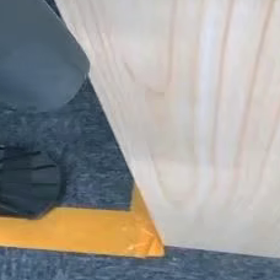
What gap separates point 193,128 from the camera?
26.8 centimetres

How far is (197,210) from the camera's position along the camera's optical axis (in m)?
0.441

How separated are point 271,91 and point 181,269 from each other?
1.524 feet

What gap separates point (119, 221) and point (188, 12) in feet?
1.718

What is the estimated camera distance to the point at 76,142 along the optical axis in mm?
717

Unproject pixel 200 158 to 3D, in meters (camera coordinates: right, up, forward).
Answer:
(0.034, -0.012, 0.312)

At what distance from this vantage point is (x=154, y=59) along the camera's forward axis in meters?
0.206

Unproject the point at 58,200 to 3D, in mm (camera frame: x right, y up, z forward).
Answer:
(-108, -80, 684)

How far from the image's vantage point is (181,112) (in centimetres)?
25.0

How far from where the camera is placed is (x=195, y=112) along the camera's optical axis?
0.248 meters

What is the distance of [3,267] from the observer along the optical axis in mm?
671

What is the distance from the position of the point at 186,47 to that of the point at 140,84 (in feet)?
0.125

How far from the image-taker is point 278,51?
189 mm

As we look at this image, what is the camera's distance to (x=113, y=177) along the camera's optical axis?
2.283 feet

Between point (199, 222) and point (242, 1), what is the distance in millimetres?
348

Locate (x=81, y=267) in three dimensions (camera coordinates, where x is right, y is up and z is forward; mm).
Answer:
(-75, -163, 661)
